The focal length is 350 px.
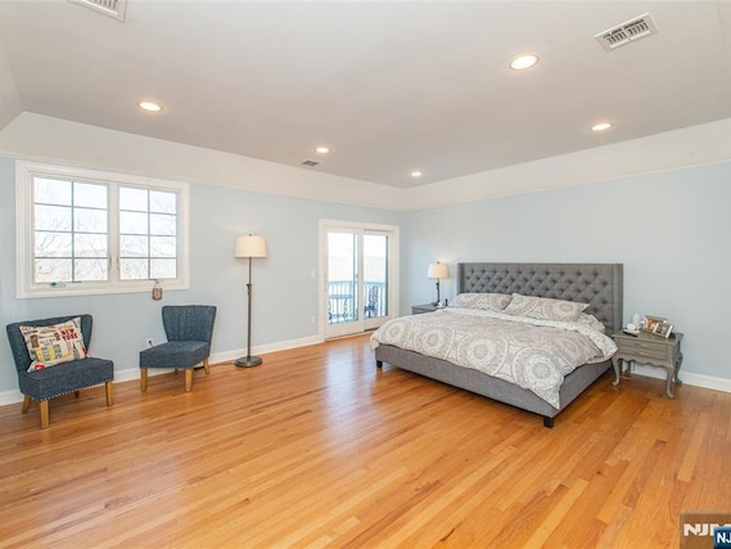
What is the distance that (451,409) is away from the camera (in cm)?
327

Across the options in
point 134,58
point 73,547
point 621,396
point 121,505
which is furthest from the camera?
point 621,396

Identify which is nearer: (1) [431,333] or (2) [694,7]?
(2) [694,7]

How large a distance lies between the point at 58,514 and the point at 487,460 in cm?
261

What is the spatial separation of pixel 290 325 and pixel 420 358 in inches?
90.1

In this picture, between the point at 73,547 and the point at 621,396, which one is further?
the point at 621,396

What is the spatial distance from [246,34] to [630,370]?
17.0ft

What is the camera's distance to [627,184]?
422cm

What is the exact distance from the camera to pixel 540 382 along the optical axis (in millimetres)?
2913

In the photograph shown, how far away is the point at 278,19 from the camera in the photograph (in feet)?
6.57

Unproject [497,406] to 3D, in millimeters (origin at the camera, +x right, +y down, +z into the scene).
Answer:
(1244, 1256, 3347)

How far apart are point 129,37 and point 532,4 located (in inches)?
95.0

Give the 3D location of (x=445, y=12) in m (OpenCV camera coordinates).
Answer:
(0.44, -1.48, 1.98)

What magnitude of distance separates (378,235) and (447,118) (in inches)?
131

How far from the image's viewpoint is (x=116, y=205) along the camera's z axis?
12.3ft

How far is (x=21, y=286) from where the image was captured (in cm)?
318

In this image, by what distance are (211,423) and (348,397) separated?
4.23 feet

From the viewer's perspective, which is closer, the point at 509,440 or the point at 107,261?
the point at 509,440

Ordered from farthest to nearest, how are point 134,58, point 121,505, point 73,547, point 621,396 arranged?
1. point 621,396
2. point 134,58
3. point 121,505
4. point 73,547

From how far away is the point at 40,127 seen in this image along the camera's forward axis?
10.6ft

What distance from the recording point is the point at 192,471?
225cm

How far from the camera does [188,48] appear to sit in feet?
7.36

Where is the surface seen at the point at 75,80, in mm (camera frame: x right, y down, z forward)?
(-2283, -1521, 2618)
